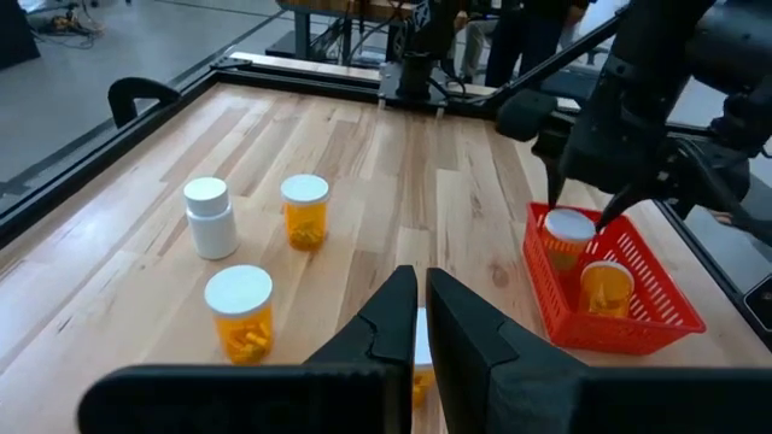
Sideways and up-down adjustment to point the claw at the basket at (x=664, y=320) in m? Answer in JSON. Count right and up as positive.
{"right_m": 0.226, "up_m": -0.140}

The translucent orange bottle at (x=304, y=187): how far in front of the fingers, along the direction the hand points in m? Answer in JSON.
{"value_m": 0.269}

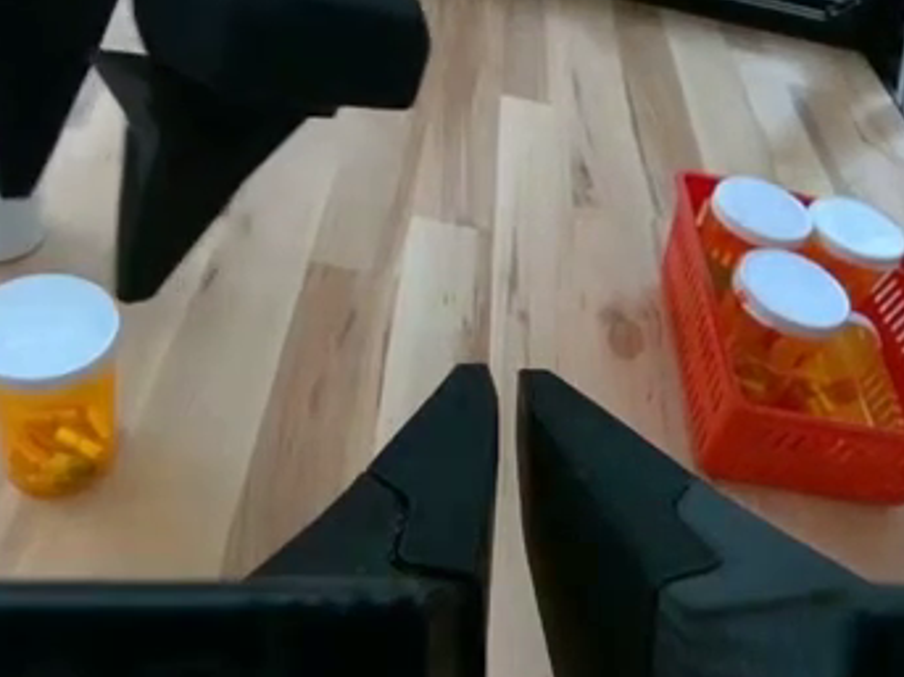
Sideways and up-down adjustment to point the claw at the basket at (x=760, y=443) in m? Answer in JSON. Positive means right and up.
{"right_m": 0.114, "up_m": -0.122}

The translucent orange bottle at (x=40, y=327): how far in front of the fingers, along the direction the hand points in m? Answer in JSON.
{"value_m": 0.140}

